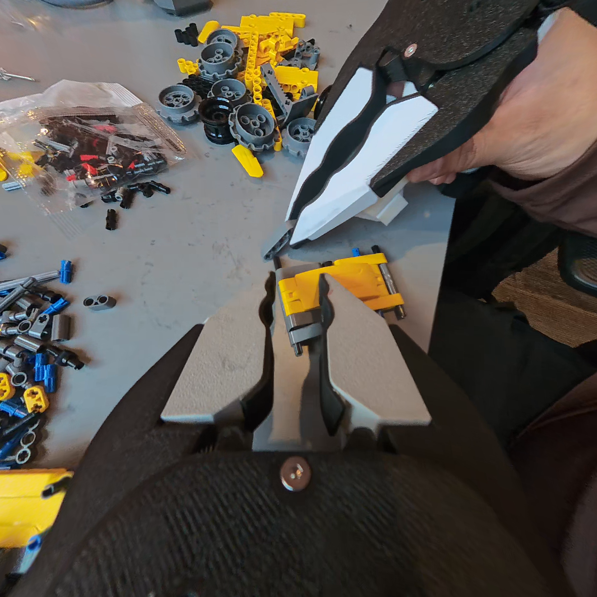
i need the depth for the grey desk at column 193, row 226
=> About 190 mm from the camera.
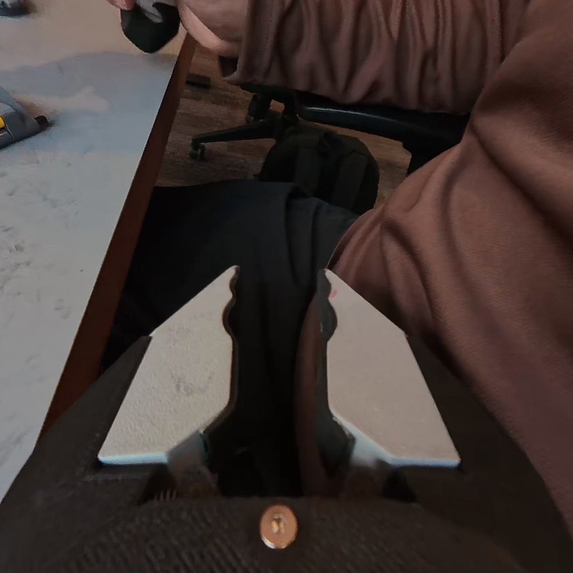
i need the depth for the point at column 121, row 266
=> About 160 mm from the camera.
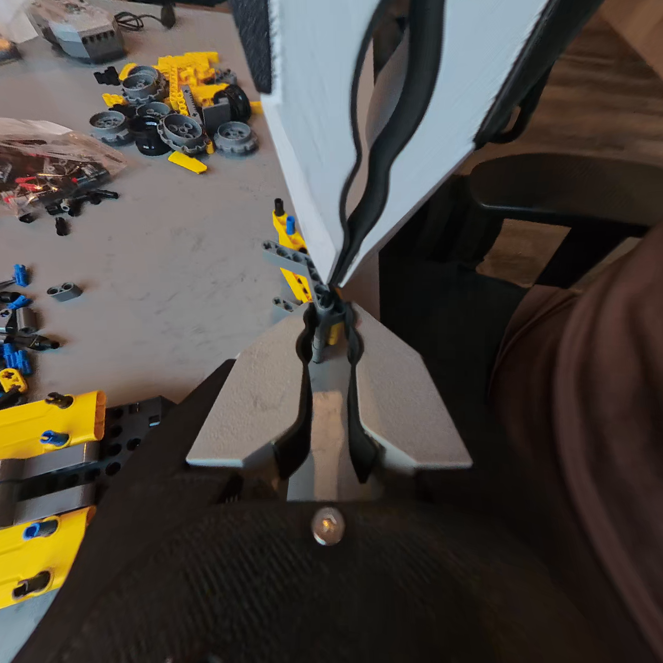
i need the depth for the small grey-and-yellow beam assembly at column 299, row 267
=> About 134 mm from the camera.
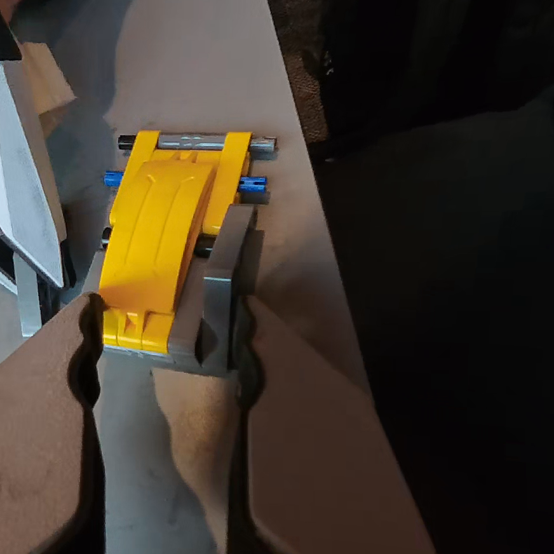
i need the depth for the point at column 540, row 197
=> About 256 mm from the camera.
